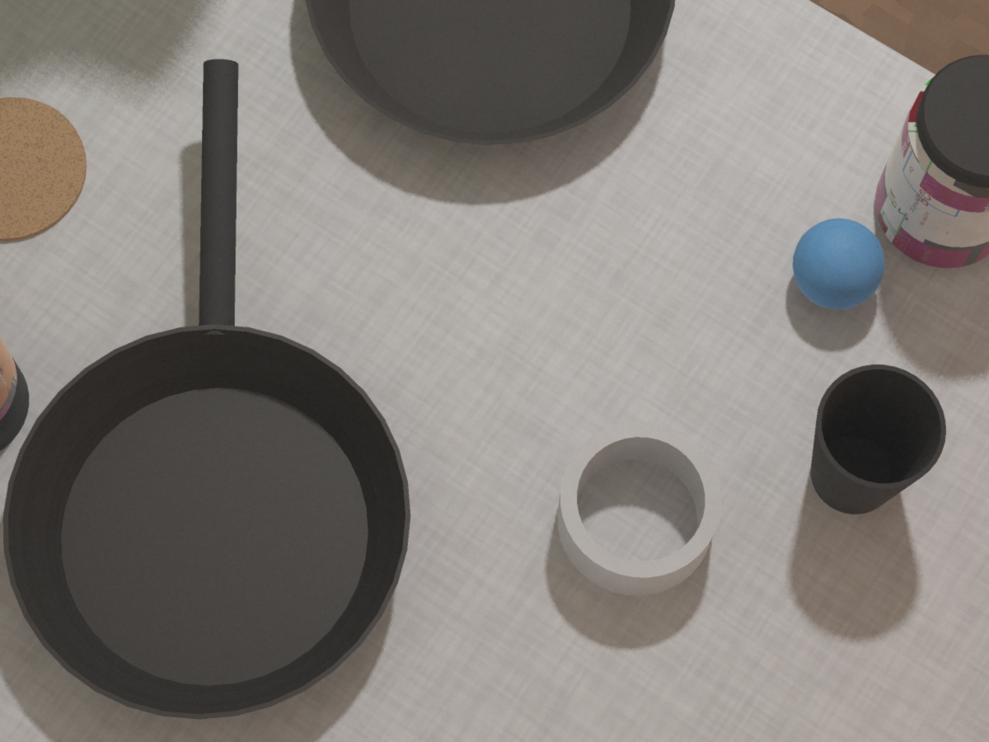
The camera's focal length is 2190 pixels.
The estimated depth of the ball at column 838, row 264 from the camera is 1.34m.
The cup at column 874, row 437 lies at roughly 1.35m from the camera.
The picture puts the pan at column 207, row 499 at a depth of 1.34m.
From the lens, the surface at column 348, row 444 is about 1.34m away.
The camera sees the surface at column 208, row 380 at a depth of 1.36m.
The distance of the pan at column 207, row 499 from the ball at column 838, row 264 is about 0.41m.
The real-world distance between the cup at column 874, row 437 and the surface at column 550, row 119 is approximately 0.29m.
